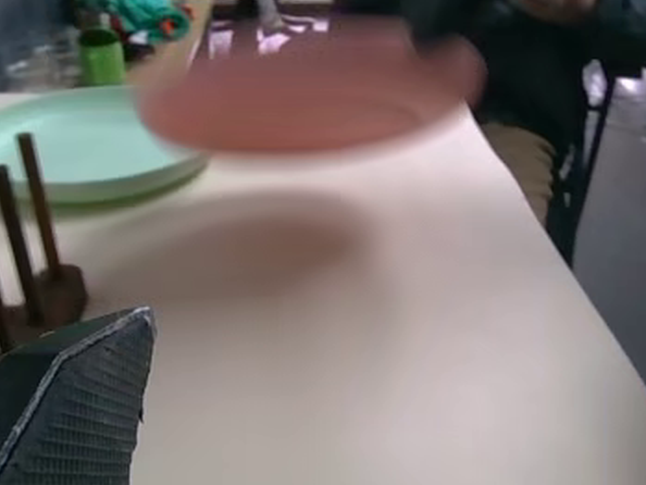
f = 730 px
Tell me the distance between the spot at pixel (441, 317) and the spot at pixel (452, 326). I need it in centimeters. 1 centimeter
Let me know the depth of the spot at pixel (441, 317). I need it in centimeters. 37 centimeters
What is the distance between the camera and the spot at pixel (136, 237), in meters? 0.45 meters
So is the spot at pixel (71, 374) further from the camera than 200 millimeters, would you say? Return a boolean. false
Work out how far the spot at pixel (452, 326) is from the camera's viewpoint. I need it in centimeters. 37 centimeters
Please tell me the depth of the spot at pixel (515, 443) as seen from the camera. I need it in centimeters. 29 centimeters
